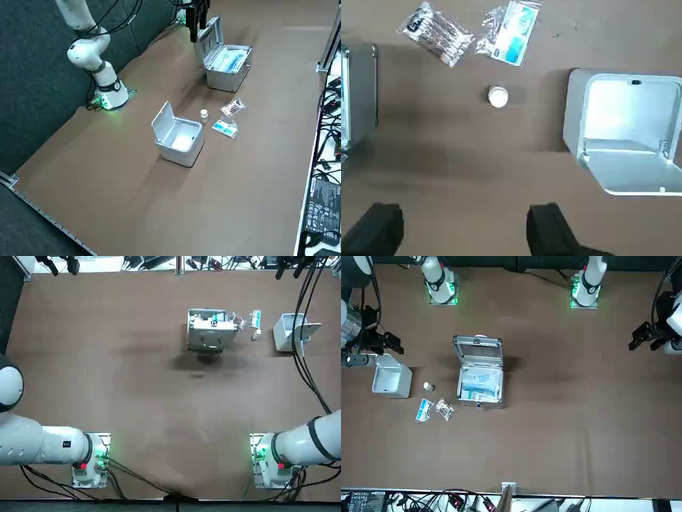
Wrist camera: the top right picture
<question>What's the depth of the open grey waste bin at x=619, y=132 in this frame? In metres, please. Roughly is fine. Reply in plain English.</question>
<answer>From the viewpoint of this photo, the open grey waste bin at x=619, y=132 is 0.57 m away.</answer>
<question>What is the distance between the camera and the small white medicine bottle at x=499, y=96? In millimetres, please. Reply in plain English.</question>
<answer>In this image, the depth of the small white medicine bottle at x=499, y=96 is roughly 489 mm.</answer>
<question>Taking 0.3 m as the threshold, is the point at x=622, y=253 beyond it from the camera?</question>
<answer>Yes</answer>
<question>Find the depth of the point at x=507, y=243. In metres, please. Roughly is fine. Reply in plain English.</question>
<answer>In camera coordinates, the point at x=507, y=243 has a depth of 0.63 m.</answer>
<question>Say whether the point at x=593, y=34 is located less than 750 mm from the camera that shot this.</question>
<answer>Yes</answer>
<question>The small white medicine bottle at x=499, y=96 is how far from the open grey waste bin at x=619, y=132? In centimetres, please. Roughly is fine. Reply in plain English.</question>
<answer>The direct distance between the open grey waste bin at x=619, y=132 and the small white medicine bottle at x=499, y=96 works out to 24 cm.</answer>
